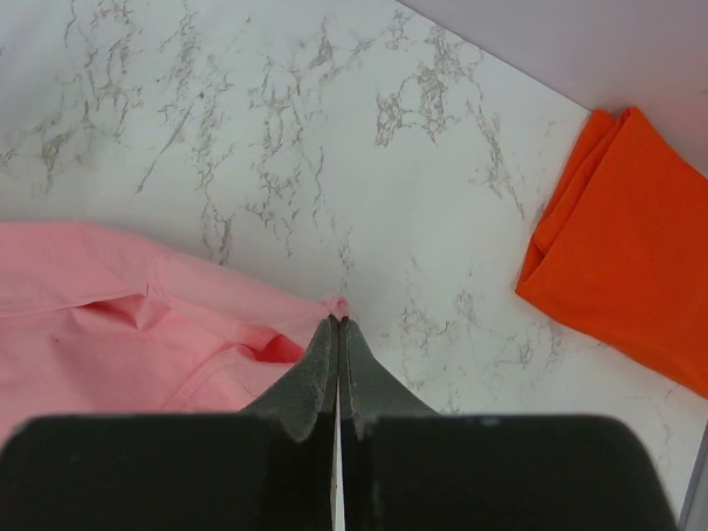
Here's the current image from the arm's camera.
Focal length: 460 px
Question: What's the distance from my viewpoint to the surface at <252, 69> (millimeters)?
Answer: 386 mm

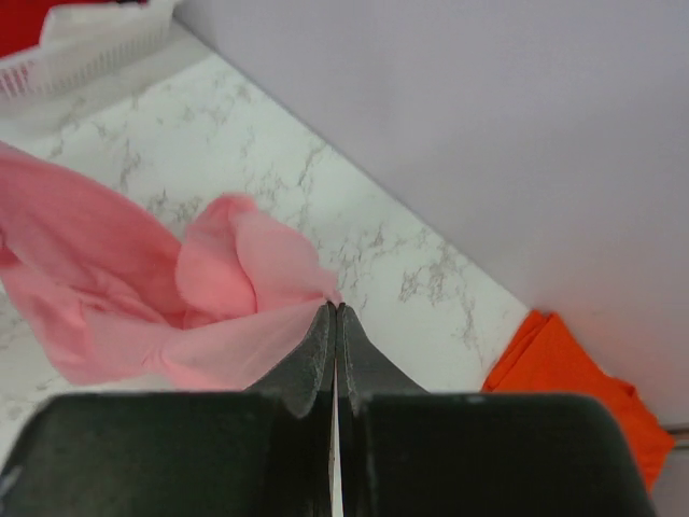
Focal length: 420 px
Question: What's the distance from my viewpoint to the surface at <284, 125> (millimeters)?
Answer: 686 mm

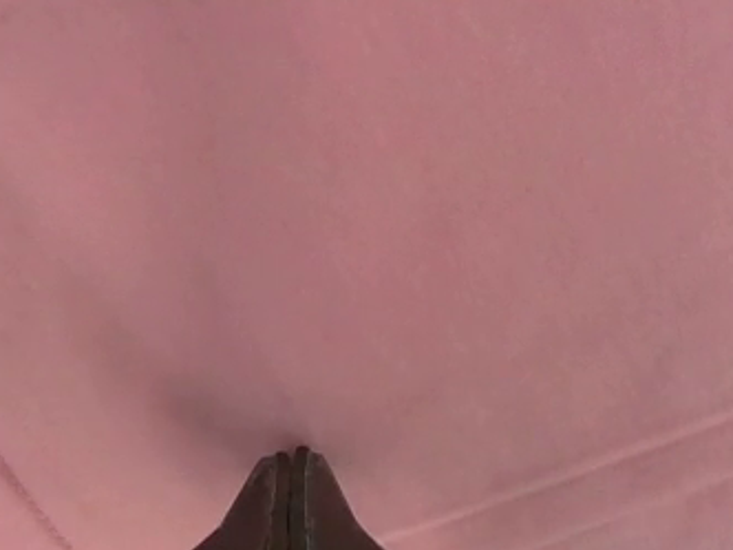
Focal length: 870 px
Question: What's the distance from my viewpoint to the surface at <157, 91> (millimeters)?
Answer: 126 mm

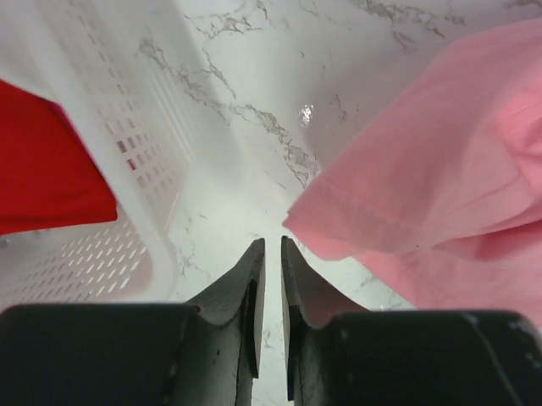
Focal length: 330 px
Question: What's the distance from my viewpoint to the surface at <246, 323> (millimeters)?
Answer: 75 mm

